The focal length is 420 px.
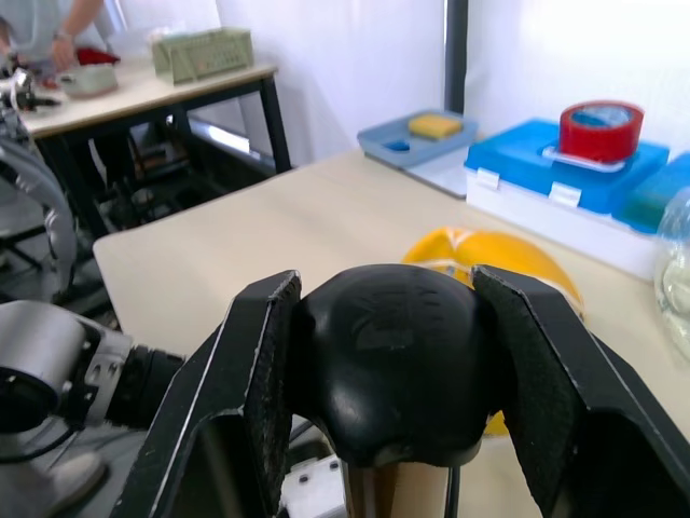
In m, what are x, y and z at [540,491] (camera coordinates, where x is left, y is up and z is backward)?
(-0.033, -0.039, -0.070)

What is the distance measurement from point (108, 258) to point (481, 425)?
0.733 m

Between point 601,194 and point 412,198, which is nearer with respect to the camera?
point 601,194

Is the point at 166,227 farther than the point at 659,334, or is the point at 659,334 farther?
the point at 166,227

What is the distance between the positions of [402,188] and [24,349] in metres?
0.606

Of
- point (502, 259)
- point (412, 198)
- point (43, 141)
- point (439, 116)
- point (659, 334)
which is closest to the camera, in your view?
point (502, 259)

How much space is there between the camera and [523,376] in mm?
73

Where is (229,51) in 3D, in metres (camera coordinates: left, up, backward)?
(0.397, 0.694, -1.446)

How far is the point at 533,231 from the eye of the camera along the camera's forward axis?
23.23 inches

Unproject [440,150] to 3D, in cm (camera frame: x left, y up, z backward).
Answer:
(-18.5, 20.1, -82.3)

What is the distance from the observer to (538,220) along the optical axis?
0.576 m

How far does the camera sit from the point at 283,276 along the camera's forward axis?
0.306ft

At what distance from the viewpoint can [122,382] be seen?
30.1 centimetres

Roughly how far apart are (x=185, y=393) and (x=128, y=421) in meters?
0.293

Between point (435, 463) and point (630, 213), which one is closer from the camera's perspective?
point (435, 463)

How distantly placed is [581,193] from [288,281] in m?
0.524

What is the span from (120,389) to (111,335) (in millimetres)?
43

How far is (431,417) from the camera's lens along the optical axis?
0.067m

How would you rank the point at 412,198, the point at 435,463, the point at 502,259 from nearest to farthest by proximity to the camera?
the point at 435,463, the point at 502,259, the point at 412,198

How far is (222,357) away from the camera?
0.215ft

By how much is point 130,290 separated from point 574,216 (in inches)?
23.81

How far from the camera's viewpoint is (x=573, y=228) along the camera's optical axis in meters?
0.538

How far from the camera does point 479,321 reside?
8.1 centimetres
